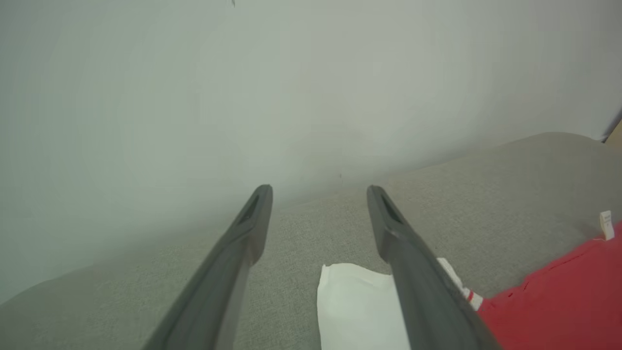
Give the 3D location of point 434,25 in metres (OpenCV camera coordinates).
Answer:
(0.215, -0.247, 0.395)

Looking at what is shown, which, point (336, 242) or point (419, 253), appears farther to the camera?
point (336, 242)

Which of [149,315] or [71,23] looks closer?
[149,315]

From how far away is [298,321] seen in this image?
0.216 metres

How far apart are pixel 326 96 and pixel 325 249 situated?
0.826 feet

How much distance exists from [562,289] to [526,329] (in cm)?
7.3

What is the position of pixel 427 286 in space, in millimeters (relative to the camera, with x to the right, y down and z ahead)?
(34, 34, 67)

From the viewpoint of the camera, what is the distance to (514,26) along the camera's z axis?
0.444 metres

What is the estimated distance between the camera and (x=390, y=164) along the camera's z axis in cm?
53.9

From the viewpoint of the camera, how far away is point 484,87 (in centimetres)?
50.2

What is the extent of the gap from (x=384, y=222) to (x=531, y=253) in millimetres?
304

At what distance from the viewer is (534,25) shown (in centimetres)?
45.5

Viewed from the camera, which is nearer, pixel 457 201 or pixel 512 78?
pixel 457 201

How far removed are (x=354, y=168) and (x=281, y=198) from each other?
0.554ft

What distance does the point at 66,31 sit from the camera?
262 millimetres

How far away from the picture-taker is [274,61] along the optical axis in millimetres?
351

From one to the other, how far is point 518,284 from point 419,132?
344 millimetres

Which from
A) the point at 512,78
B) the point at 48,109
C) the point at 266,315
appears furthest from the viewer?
the point at 512,78

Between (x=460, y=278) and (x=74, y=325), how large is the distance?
401mm

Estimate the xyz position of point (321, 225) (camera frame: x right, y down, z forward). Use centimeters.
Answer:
(1.7, 7.6, 32.2)

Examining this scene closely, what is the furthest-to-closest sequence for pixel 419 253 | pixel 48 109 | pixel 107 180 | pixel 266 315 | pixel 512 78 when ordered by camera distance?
1. pixel 512 78
2. pixel 107 180
3. pixel 48 109
4. pixel 266 315
5. pixel 419 253

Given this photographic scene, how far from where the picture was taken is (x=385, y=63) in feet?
1.331

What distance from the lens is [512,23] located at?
1.437 feet
